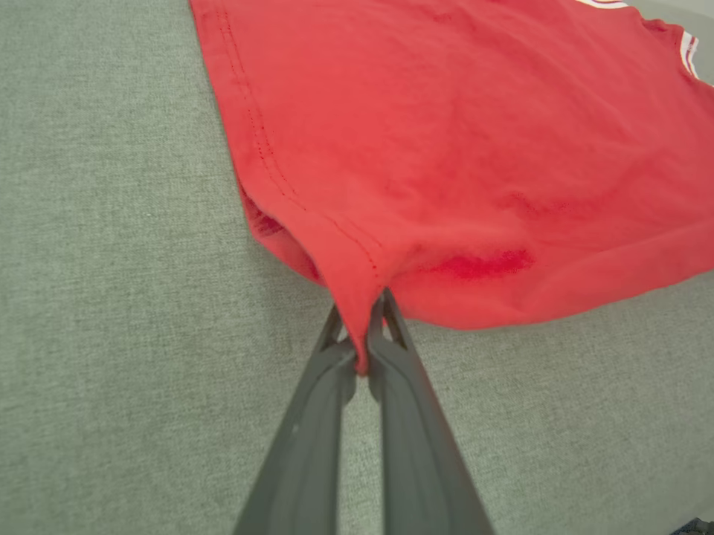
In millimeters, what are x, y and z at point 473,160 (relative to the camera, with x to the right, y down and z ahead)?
(60, -56, 187)

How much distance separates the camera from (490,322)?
158mm

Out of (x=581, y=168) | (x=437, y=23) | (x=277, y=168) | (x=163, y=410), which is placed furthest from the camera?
(x=437, y=23)

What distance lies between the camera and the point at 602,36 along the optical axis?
10.87 inches

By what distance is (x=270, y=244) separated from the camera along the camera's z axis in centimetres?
14.4

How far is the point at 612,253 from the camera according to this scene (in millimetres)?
183

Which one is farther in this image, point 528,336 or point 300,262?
point 528,336

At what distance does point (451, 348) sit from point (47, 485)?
14.9 centimetres

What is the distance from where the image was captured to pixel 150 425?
0.12 meters

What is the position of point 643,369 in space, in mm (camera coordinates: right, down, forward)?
(143, 51, 177)

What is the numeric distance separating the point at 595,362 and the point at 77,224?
231mm

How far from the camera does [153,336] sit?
0.13 meters

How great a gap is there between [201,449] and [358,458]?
54mm

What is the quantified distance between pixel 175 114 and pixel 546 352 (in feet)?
0.66

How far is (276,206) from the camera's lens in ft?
0.46

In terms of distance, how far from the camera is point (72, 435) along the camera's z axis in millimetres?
116

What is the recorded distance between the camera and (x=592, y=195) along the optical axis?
0.20 m

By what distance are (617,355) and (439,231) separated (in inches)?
4.33

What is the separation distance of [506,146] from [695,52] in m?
0.32

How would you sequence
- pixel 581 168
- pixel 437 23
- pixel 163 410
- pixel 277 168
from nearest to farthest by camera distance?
pixel 163 410
pixel 277 168
pixel 581 168
pixel 437 23

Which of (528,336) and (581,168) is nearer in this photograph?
(528,336)

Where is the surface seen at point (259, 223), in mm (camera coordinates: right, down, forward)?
(-40, -18, 147)

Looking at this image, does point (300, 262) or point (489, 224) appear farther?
point (489, 224)
